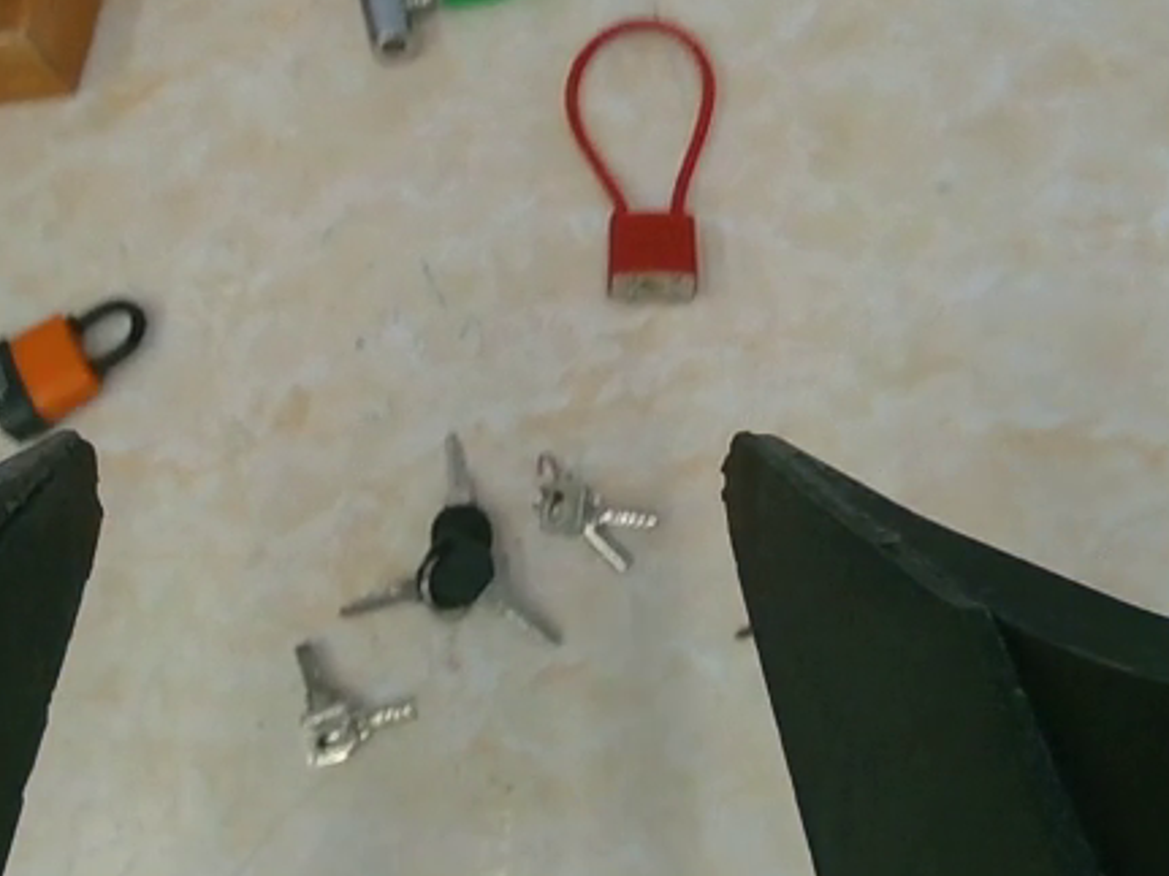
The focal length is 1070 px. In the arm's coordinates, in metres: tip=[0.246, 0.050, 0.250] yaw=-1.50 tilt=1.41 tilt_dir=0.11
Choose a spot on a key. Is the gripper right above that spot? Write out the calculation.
Key: at (340, 725)
Where the gripper would land: (608, 722)
Offset right in the image ≈ -0.092 m
Offset up in the image ≈ 0.002 m
Image right, in the arm's axes = (cos(yaw), sin(yaw)) = (cos(-1.50), sin(-1.50)) = (0.071, -0.997)
Image up, in the arm's axes = (-sin(yaw), cos(yaw)) = (0.997, 0.071)
Move = offset right × image right + offset up × image up = -0.092 × (0.071, -0.997) + 0.002 × (0.997, 0.071) = (-0.005, 0.092) m
Target = tip + move = (0.246, 0.050) + (-0.005, 0.092) = (0.241, 0.142) m
Length of the move = √((-0.005)² + 0.092²) = 0.092 m
Lined up (within 0.02 m)? 0.092 ≥ 0.02, so no
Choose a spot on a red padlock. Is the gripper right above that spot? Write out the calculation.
Red padlock: at (652, 245)
Where the gripper would land: (608, 722)
Offset right in the image ≈ 0.033 m
Offset up in the image ≈ 0.166 m
Image right, in the arm's axes = (cos(yaw), sin(yaw)) = (cos(-1.50), sin(-1.50)) = (0.071, -0.997)
Image up, in the arm's axes = (-sin(yaw), cos(yaw)) = (0.997, 0.071)
Move = offset right × image right + offset up × image up = 0.033 × (0.071, -0.997) + 0.166 × (0.997, 0.071) = (0.168, -0.021) m
Target = tip + move = (0.246, 0.050) + (0.168, -0.021) = (0.414, 0.029) m
Length of the move = √(0.168² + (-0.021)²) = 0.169 m
Lined up (within 0.02 m)? 0.169 ≥ 0.02, so no
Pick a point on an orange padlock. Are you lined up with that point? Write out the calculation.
Orange padlock: at (39, 372)
Where the gripper would land: (608, 722)
Offset right in the image ≈ -0.224 m
Offset up in the image ≈ 0.142 m
Image right, in the arm's axes = (cos(yaw), sin(yaw)) = (cos(-1.50), sin(-1.50)) = (0.071, -0.997)
Image up, in the arm's axes = (-sin(yaw), cos(yaw)) = (0.997, 0.071)
Move = offset right × image right + offset up × image up = -0.224 × (0.071, -0.997) + 0.142 × (0.997, 0.071) = (0.126, 0.233) m
Target = tip + move = (0.246, 0.050) + (0.126, 0.233) = (0.372, 0.283) m
Length of the move = √(0.126² + 0.233²) = 0.265 m
Lined up (within 0.02 m)? 0.265 ≥ 0.02, so no
